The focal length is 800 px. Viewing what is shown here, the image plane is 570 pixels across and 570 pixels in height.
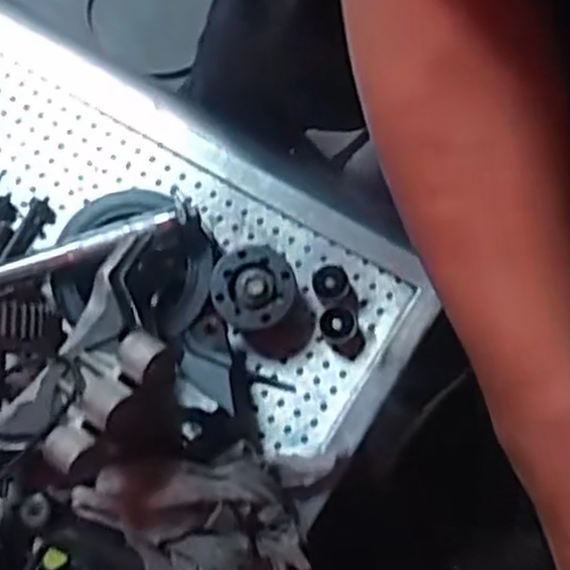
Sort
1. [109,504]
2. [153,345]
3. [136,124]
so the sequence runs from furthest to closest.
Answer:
1. [136,124]
2. [109,504]
3. [153,345]

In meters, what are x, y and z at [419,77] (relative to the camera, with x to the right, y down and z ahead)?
(0.050, -0.078, 0.302)

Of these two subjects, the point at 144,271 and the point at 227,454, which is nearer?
the point at 227,454

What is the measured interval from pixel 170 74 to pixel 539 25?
1254 millimetres

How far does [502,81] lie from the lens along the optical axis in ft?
0.968

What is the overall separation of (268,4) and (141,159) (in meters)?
0.210

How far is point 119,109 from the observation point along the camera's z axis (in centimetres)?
75.1

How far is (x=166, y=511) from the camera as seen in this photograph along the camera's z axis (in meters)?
0.562

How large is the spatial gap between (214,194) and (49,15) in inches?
37.22

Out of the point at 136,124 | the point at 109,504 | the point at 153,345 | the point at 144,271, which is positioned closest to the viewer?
the point at 153,345

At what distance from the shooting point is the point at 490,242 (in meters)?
0.316

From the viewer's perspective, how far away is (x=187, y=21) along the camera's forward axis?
149.0 cm

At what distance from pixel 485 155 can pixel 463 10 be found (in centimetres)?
5.3

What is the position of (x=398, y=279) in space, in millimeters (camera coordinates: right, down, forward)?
(99, -5, 707)

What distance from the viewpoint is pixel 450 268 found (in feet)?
1.073

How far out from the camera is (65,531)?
0.602 meters

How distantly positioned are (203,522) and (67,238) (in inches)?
10.53

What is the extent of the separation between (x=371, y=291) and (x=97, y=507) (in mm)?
293

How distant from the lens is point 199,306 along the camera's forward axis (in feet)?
2.190

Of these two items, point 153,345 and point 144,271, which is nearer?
point 153,345

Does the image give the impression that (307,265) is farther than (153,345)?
Yes

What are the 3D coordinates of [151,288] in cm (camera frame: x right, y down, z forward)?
(-11.2, 0.3, 66.4)

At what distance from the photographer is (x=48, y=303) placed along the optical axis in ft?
2.373
